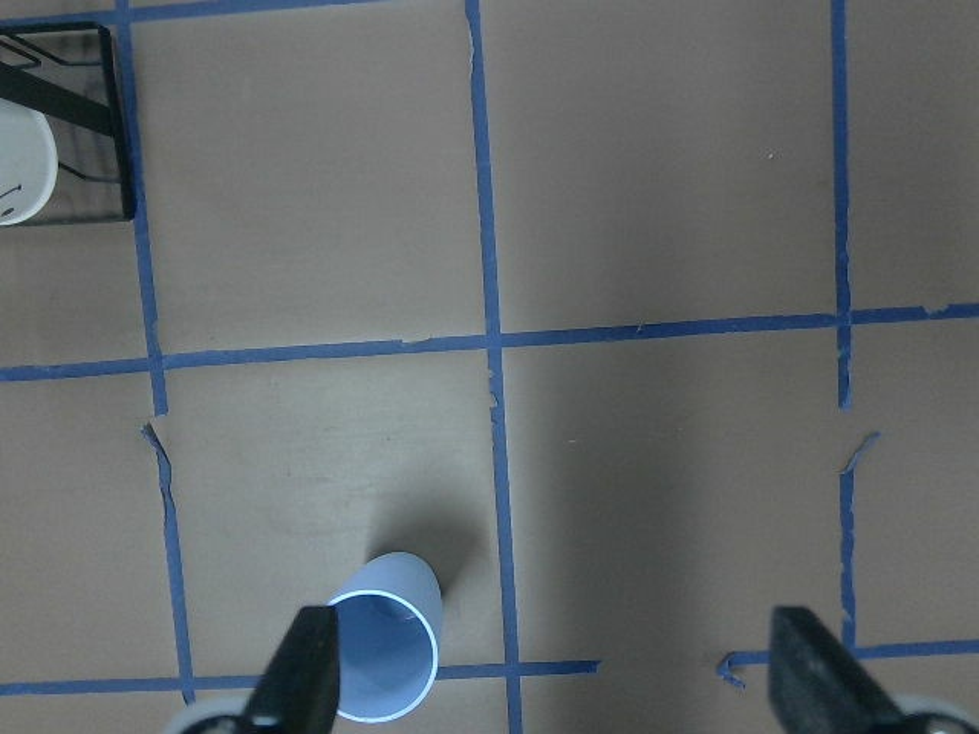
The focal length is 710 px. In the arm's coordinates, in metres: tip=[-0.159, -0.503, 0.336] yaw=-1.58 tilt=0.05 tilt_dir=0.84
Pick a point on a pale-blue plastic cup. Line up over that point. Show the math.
Pale-blue plastic cup: at (395, 627)
Where the gripper would land: (528, 415)
Gap right in the picture ≈ -0.096 m
Gap up in the picture ≈ -0.151 m
Picture right, in the arm's axes = (cos(yaw), sin(yaw)) = (cos(-1.58), sin(-1.58)) = (-0.009, -1.000)
Picture up, in the arm's axes = (-sin(yaw), cos(yaw)) = (1.000, -0.009)
Move = gap right · picture right + gap up · picture up = -0.096 · (-0.009, -1.000) + (-0.151) · (1.000, -0.009) = (-0.150, 0.097) m
New position = tip + move = (-0.159, -0.503) + (-0.150, 0.097) = (-0.309, -0.406) m
Length of the move = √((-0.150)² + 0.097²) = 0.179 m
Lined up to begin with (within 0.02 m)? 0.179 ≥ 0.02, so no
